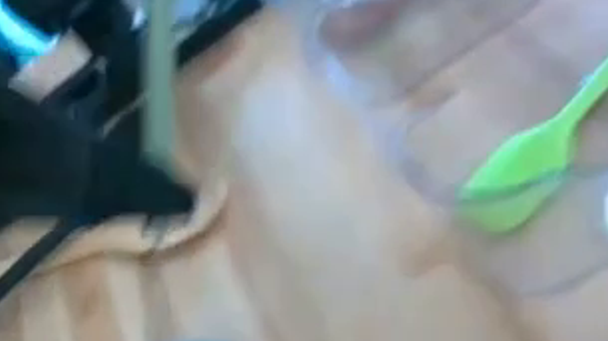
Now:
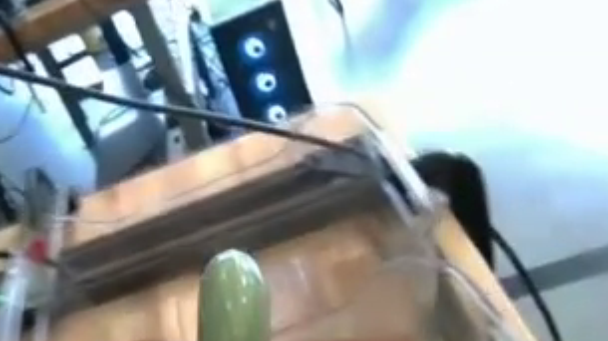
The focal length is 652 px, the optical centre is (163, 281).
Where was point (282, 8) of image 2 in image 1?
out of view
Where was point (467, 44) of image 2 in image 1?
out of view
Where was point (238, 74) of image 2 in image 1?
out of view
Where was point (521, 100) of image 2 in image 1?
out of view
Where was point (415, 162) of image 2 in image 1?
out of view
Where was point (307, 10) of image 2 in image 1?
out of view
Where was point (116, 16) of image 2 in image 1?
out of view
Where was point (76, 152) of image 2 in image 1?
hidden
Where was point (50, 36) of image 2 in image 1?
out of view
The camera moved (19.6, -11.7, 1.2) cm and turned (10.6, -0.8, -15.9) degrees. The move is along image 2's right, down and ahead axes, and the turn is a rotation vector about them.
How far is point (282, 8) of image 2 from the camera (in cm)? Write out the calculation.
In image 1: out of view, so can't triangulate
Estimated depth: about 195.8 cm
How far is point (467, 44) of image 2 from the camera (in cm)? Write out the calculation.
In image 1: out of view, so can't triangulate
Estimated depth: about 228.0 cm
